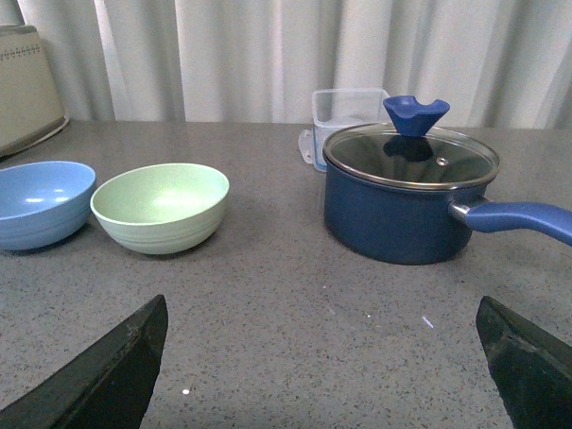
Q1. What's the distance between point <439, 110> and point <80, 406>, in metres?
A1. approx. 0.35m

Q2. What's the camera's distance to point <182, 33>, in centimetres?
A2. approx. 68cm

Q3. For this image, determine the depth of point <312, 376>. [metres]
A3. approx. 0.25m

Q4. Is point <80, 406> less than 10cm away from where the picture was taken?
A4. yes

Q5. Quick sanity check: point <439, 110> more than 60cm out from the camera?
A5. no

